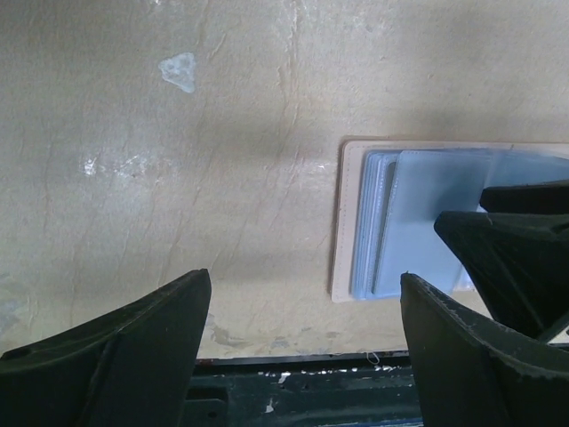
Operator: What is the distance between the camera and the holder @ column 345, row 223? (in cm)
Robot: 22.2
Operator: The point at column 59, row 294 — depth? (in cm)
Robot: 22.6
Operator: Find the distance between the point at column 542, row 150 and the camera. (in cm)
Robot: 21.4
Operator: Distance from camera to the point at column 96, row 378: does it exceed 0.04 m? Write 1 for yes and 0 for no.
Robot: 1
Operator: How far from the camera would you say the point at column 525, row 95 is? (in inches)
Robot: 7.9
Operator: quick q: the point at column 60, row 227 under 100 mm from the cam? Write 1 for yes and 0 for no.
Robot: 0
